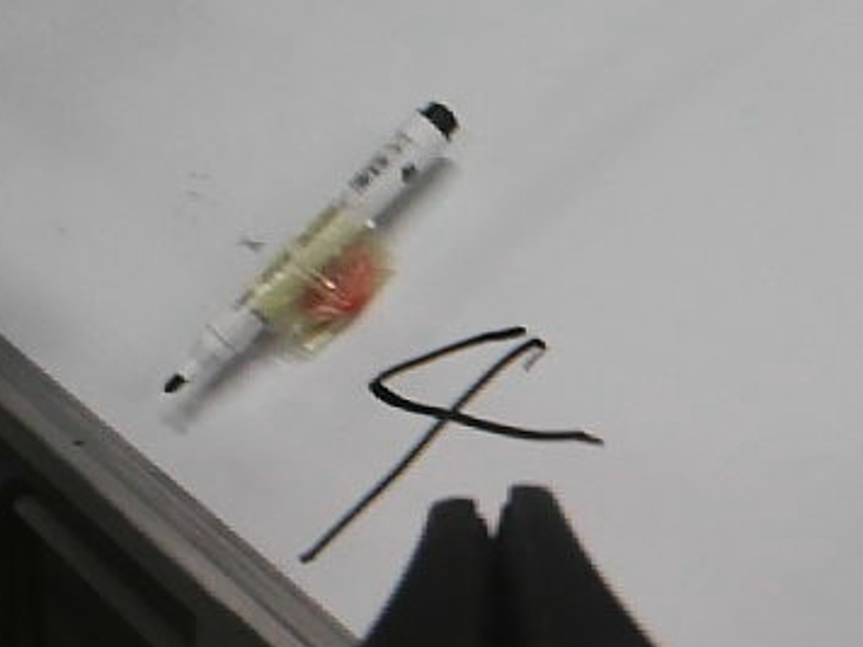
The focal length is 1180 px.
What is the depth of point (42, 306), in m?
0.448
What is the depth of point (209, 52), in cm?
48.3
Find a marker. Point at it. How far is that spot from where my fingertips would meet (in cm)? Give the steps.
Where the fingertips would meet: at (504, 583), depth ~ 11.7 cm
Marker: at (318, 284), depth ~ 39.4 cm
Forward = object depth - fingertip depth = 39.4 - 11.7 = 27.7 cm
Right of the fingertips ~ -6.0 cm
Down from the fingertips ~ -2.4 cm
Distance = sqrt(forward**2 + right**2 + down**2) = sqrt(27.7**2 + (-6.0)**2 + (-2.4)**2) = 28.4 cm
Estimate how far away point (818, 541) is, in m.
0.320
